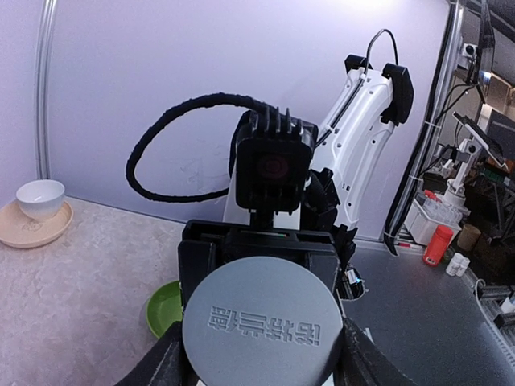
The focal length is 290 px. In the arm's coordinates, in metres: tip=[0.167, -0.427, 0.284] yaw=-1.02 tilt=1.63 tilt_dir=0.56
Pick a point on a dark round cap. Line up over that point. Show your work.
Dark round cap: pixel (261, 323)
Spot straight below the gripper: (261, 334)
Offset right in the image: about -0.004 m
Offset up in the image: about -0.010 m (measured in the arm's xy plane; from this camera angle, the point appears above the landing spot)
Image right, in the arm's axes = (cos(yaw), sin(yaw)) = (cos(-1.02), sin(-1.02)) = (0.523, -0.852)
Image up, in the arm's axes = (-sin(yaw), cos(yaw)) = (0.852, 0.523)
Move = offset right * image right + offset up * image up = -0.004 * (0.523, -0.852) + (-0.010) * (0.852, 0.523) = (-0.011, -0.002) m
New position = tip + move = (0.167, -0.427) + (-0.011, -0.002) = (0.156, -0.429) m
Distance to move = sqrt((-0.011)^2 + (-0.002)^2) = 0.011 m
Lined up to begin with (within 0.02 m)? 0.011 < 0.02, so yes
